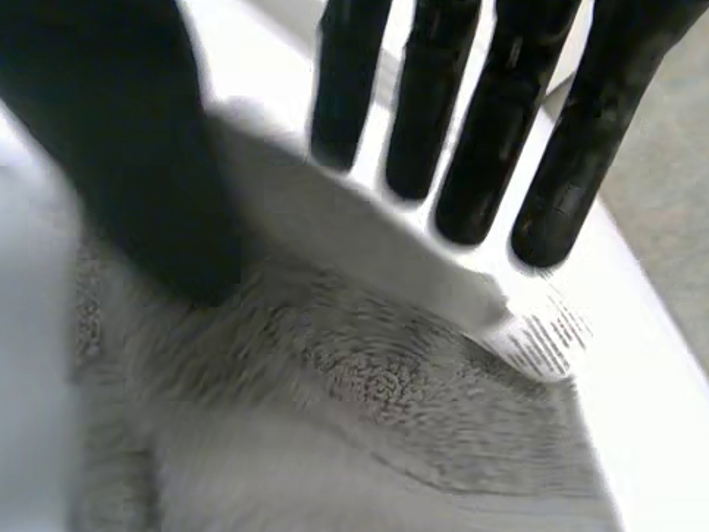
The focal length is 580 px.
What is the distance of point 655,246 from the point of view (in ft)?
2.301

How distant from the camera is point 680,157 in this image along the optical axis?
0.711 metres

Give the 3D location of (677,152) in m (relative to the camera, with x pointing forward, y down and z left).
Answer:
(0.714, -0.141, -0.399)

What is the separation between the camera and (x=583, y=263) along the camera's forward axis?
1.892 ft

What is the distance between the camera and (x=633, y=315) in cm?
58.8

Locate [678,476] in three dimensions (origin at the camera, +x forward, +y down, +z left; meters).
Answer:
(0.438, 0.162, -0.249)

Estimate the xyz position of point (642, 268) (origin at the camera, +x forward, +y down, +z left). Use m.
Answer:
(0.700, 0.003, -0.349)

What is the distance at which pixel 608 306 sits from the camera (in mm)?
555

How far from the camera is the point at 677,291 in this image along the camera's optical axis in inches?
26.27

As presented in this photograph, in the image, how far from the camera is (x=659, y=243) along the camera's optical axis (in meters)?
0.698

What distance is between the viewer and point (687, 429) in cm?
50.8

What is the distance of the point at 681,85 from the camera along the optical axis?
0.736 meters
